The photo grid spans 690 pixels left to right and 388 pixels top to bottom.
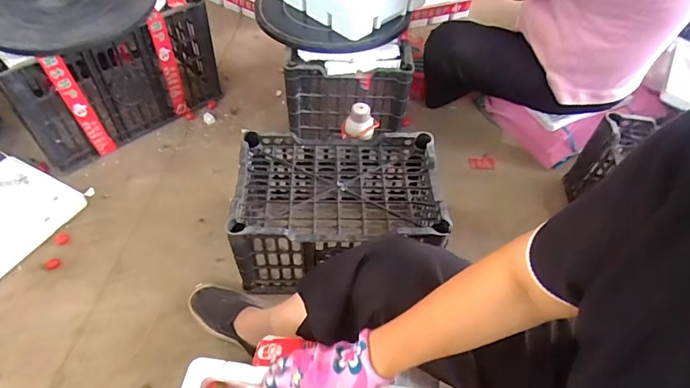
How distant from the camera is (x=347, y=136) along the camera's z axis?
976 mm

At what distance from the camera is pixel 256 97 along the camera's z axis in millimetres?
1273

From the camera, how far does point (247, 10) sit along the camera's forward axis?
1.462 metres

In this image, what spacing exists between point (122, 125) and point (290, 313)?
0.719m

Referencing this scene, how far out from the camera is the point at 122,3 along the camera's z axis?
93.7 cm

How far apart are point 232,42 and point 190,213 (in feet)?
2.170

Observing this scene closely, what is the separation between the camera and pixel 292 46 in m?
0.969

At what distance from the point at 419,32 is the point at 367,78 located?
0.656 m

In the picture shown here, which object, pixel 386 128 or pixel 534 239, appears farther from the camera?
pixel 386 128

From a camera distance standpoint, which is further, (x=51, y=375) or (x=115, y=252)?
(x=115, y=252)

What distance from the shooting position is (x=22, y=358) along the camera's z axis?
763mm

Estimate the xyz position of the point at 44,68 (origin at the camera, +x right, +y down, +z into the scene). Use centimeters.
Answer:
(-61.0, -25.5, 86.5)

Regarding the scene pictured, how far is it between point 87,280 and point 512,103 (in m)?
1.062

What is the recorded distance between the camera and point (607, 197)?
10.78 inches

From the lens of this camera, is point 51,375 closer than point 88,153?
Yes

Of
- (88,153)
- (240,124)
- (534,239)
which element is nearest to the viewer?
(534,239)

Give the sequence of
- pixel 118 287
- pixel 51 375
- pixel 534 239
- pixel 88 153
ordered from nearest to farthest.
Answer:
pixel 534 239, pixel 51 375, pixel 118 287, pixel 88 153

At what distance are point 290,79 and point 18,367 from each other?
0.769 metres

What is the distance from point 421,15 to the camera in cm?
147.2

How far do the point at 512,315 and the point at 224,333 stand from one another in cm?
56.1

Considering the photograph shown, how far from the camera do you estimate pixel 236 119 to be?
121.7 cm

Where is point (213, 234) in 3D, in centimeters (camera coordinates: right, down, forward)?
(-29.2, 9.1, 95.2)

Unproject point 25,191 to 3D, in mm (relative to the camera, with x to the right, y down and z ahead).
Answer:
(-743, -5, 984)
